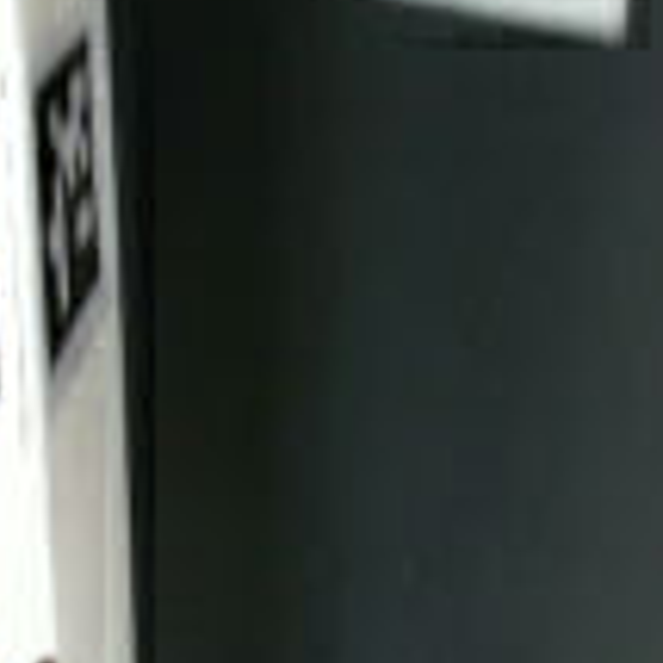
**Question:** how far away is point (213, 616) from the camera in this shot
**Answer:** It's 0.166 m away.

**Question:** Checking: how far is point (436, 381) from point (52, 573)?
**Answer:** Looks like 0.058 m.

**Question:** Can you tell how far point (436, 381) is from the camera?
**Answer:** It's roughly 0.153 m from the lens.

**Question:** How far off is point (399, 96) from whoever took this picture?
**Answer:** 0.144 m, roughly.

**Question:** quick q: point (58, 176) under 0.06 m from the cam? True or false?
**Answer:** false

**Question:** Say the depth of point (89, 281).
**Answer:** 0.139 m.

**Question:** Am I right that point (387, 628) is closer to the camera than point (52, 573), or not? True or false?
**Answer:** false

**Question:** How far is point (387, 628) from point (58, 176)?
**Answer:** About 0.068 m apart.

